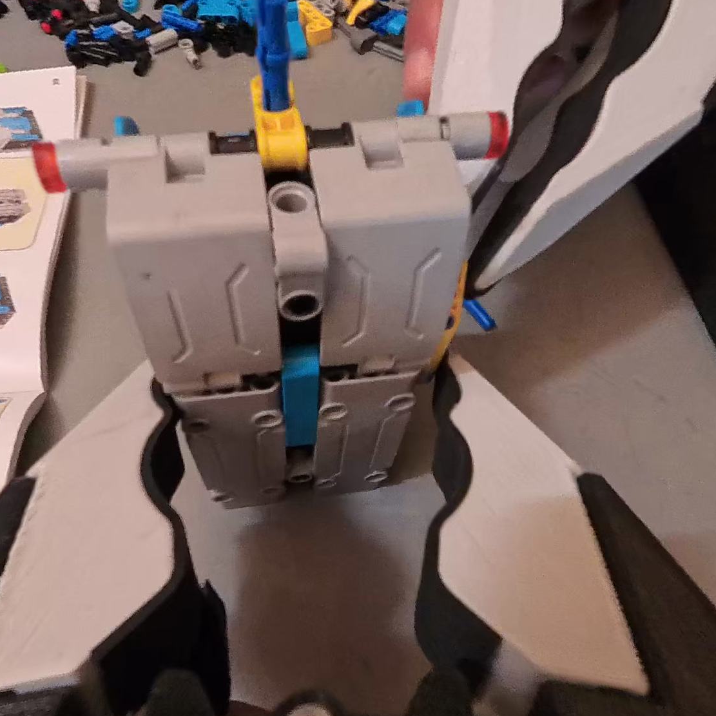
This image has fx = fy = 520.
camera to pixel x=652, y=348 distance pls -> 21.8 centimetres
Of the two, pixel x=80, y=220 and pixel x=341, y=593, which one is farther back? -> Pixel x=80, y=220
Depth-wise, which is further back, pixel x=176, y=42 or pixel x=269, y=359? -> Pixel x=176, y=42
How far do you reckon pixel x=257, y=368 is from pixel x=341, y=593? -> 9.1 centimetres
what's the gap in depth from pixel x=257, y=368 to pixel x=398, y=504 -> 7.2 centimetres
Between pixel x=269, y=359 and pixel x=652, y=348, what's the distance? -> 17.8 centimetres
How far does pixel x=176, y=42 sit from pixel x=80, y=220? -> 13.8 centimetres
